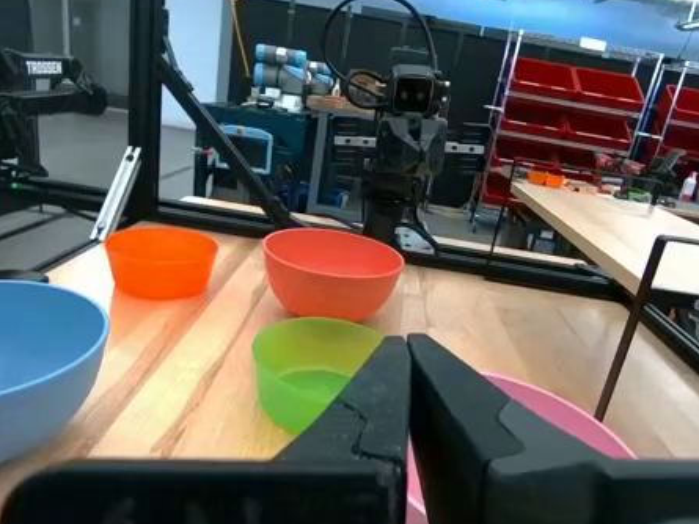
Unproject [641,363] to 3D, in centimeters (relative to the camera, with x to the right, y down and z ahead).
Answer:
(31.5, 10.9, 54.2)

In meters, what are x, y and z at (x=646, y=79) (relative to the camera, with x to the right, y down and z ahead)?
(2.344, -1.445, 3.990)

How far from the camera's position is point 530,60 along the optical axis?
381.7 centimetres

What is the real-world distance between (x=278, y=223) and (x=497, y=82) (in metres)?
3.515

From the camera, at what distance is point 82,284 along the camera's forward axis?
0.519 metres

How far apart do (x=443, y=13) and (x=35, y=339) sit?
417.0cm

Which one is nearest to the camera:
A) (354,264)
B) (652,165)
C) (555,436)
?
(555,436)

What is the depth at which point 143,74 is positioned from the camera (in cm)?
68.0

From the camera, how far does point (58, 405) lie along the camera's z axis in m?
0.284

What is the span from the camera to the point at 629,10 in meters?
3.858

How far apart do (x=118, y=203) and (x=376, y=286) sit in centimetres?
40.0

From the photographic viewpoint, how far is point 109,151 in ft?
12.657

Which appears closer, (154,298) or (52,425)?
(52,425)

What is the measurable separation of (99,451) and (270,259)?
0.742ft

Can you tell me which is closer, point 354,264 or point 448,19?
point 354,264

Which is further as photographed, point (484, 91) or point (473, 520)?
point (484, 91)

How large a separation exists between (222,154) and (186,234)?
0.575ft

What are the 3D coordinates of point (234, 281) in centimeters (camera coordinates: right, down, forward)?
(-13.2, 2.3, 58.7)

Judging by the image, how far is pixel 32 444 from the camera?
283 mm

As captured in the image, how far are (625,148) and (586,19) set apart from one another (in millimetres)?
1033

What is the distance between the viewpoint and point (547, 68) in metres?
3.827

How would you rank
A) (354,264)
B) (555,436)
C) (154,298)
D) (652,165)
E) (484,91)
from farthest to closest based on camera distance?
1. (484,91)
2. (652,165)
3. (354,264)
4. (154,298)
5. (555,436)

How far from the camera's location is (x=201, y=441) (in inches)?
12.95
